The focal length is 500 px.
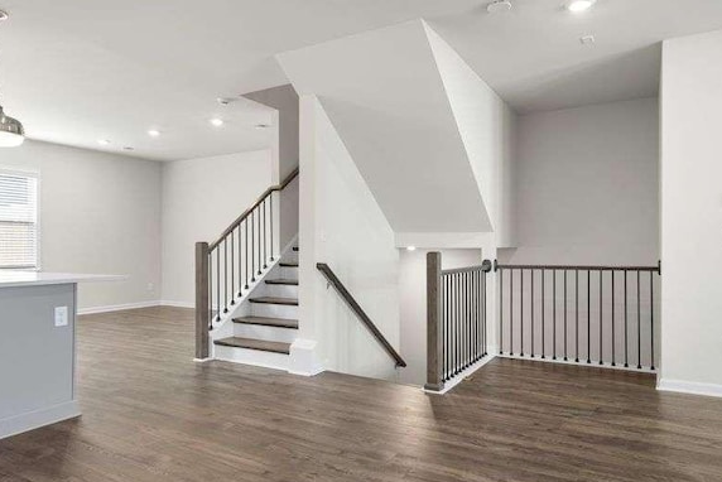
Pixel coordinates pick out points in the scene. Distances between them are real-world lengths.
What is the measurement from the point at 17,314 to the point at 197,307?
200 centimetres

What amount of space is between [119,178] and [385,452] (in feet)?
26.3

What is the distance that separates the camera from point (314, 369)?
448 centimetres

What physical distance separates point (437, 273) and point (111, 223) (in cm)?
708

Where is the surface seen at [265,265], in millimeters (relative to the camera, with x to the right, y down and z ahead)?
(-1134, 293, 5903)

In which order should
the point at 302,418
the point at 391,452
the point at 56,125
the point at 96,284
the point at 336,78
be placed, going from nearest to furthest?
the point at 391,452 → the point at 302,418 → the point at 336,78 → the point at 56,125 → the point at 96,284

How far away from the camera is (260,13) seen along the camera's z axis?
3540 mm

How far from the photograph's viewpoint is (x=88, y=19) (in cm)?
360

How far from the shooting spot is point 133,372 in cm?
458

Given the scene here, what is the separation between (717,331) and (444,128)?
269 cm

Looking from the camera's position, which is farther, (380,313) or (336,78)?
(380,313)

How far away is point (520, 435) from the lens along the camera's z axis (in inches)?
120

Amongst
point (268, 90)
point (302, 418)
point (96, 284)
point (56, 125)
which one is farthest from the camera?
point (96, 284)

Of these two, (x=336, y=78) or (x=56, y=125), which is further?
(x=56, y=125)

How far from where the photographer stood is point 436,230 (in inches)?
222

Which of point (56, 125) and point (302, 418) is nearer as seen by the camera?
point (302, 418)

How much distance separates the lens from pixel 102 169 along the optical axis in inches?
343

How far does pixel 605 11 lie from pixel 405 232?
3.08 meters

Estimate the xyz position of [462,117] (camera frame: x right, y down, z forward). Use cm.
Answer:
(91, -110, 447)

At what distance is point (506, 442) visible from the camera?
2949mm

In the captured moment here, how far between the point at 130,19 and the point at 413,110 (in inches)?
91.2

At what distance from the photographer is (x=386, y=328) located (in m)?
6.12

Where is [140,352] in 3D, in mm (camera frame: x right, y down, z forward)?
(-2433, 1234, 5452)
